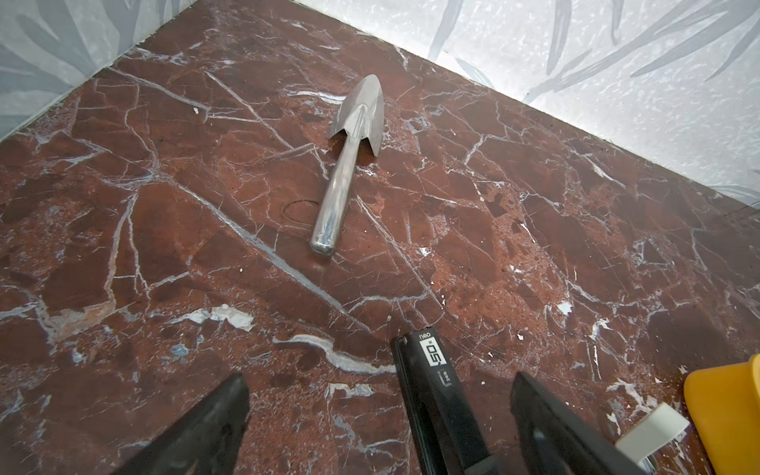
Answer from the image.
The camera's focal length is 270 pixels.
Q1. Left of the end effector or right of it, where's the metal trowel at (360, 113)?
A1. I'm going with left.

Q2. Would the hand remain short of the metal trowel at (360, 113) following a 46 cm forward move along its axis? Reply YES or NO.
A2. NO

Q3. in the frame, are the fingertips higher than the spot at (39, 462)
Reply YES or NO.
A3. YES.

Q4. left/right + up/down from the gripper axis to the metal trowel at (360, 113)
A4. It's 1.8 cm left and 6.8 cm up in the gripper's frame.

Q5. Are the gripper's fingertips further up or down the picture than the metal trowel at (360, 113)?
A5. In the picture, the gripper's fingertips appear further down.

